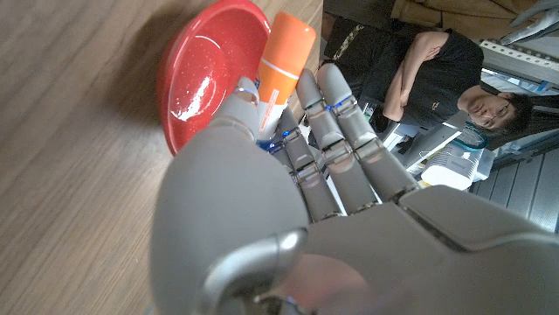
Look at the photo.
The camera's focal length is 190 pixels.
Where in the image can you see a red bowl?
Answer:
(205,74)
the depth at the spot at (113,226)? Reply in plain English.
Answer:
From the lens, the spot at (113,226) is about 8.0 inches away.
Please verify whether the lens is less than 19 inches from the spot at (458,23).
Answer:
Nope
